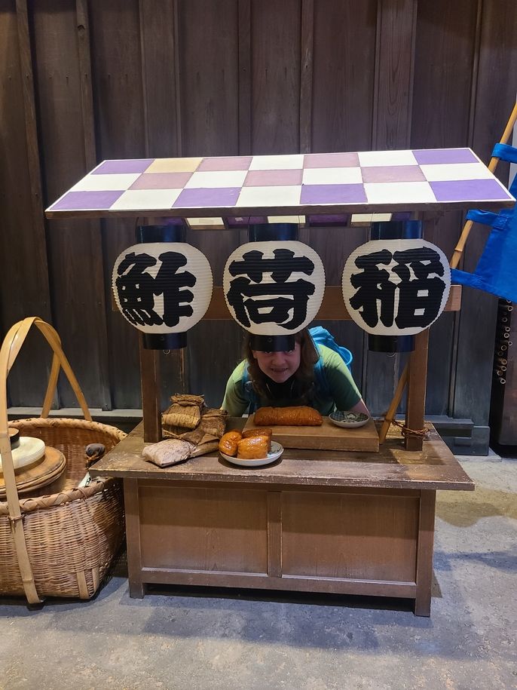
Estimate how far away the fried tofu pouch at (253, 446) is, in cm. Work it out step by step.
Edges: (237, 447), (268, 447)
Real span ~ 16.3 cm
Span in the image = 268 - 237 = 31 px
Focal length ~ 470 px
Distance = focal length * real span / span in the image = 470 * 16.3 / 31 = 247.1 cm
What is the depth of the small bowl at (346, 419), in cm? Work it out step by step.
Edges: (328, 418), (369, 420)
Real span ~ 23.5 cm
Span in the image = sqrt((369 - 328)**2 + (420 - 418)**2) = 41 px
Distance = focal length * real span / span in the image = 470 * 23.5 / 41 = 269.4 cm
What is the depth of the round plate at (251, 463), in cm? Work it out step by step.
Edges: (224, 460), (282, 447)
Real span ~ 30.5 cm
Span in the image = sqrt((282 - 224)**2 + (460 - 447)**2) = 59 px
Distance = focal length * real span / span in the image = 470 * 30.5 / 59 = 243.0 cm
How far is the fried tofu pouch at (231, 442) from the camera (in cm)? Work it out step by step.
Edges: (235, 430), (227, 456)
Real span ~ 14.2 cm
Span in the image = sqrt((235 - 227)**2 + (456 - 430)**2) = 27 px
Distance = focal length * real span / span in the image = 470 * 14.2 / 27 = 247.2 cm
